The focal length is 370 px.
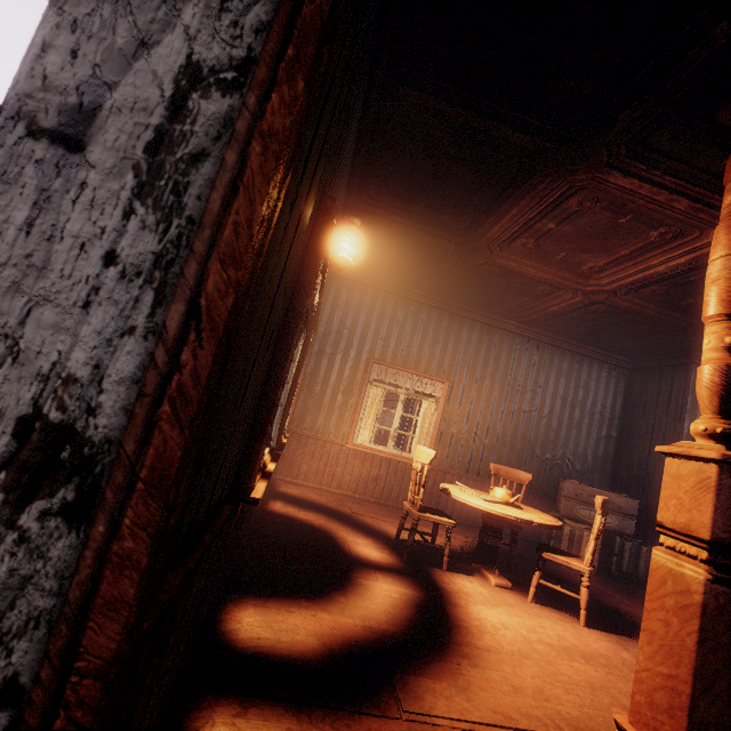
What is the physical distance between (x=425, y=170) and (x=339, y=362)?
144 inches

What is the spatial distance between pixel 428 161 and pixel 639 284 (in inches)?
130

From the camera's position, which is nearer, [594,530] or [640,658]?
[640,658]

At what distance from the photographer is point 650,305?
205 inches

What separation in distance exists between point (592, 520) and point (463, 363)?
3.36 meters

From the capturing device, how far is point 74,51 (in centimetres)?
45

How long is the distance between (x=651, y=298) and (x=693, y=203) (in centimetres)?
208

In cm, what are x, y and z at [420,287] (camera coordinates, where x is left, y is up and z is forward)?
(-102, 145, 676)

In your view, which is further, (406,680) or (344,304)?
(344,304)

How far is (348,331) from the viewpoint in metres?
6.73

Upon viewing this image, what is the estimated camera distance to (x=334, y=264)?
375cm

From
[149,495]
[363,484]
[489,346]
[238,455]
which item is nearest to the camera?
[149,495]

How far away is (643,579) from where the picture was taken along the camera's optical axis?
19.1 feet

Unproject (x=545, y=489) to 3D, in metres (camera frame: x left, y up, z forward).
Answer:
(-3.47, -2.39, 7.06)

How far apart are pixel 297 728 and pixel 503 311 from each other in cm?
652

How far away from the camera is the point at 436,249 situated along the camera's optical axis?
207 inches

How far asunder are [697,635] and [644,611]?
26 cm

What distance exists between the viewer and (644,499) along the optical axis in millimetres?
6516

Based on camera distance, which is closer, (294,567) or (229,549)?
(229,549)

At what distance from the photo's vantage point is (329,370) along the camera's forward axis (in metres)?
6.61

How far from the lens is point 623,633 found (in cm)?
359

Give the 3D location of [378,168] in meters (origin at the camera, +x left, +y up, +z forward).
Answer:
(-0.14, 2.11, 3.91)

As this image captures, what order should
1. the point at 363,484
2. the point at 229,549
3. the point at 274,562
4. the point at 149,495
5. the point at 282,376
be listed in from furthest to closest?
the point at 363,484
the point at 274,562
the point at 229,549
the point at 282,376
the point at 149,495
